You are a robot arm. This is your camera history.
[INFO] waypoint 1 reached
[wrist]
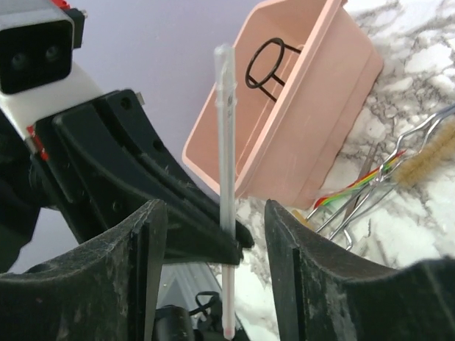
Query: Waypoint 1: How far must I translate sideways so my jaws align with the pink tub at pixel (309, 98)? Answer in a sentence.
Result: The left-right offset of the pink tub at pixel (309, 98) with respect to the end effector is 10.9 centimeters right.
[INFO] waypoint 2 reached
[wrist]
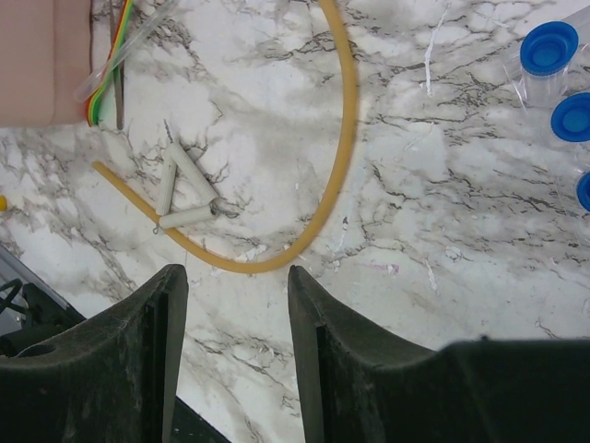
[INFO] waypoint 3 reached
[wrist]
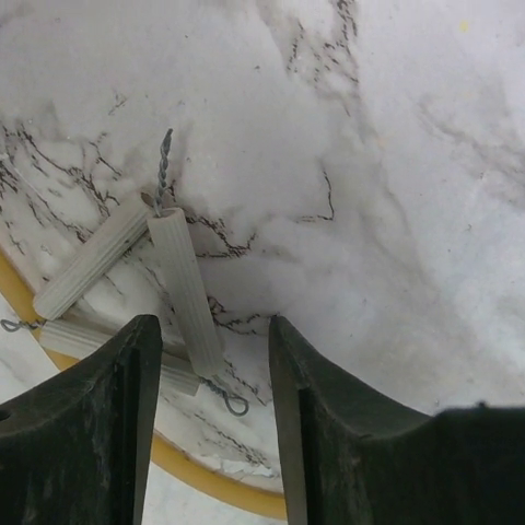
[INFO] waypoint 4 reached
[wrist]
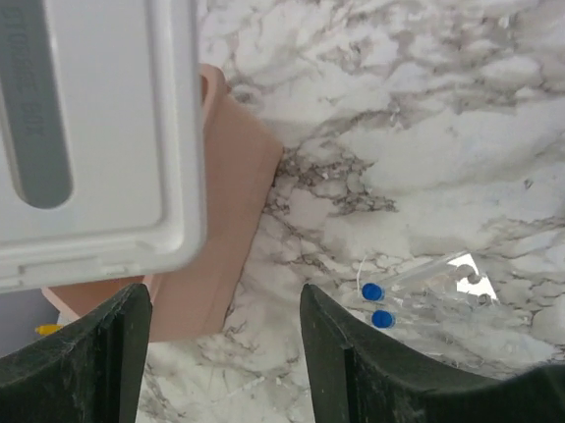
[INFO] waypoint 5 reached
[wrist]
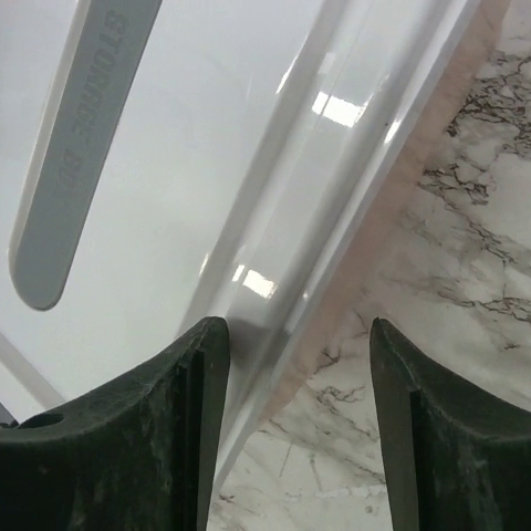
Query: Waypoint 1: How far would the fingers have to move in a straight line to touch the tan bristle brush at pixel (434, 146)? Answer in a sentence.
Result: The tan bristle brush at pixel (434, 146) sits 28.6 centimeters from the gripper's fingertips.
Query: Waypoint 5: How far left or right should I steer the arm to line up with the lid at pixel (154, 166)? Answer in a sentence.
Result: The horizontal offset in the image from the tool tip to the lid at pixel (154, 166) is 4.8 centimeters left.
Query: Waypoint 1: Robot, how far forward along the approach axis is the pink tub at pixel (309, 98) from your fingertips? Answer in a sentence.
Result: Projected onto the approach axis, the distance from the fingertips to the pink tub at pixel (309, 98) comes to 23.7 centimeters.
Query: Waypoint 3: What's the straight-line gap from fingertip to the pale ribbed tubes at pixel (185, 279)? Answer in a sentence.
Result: Measured from the fingertips, the pale ribbed tubes at pixel (185, 279) are 1.8 centimeters away.
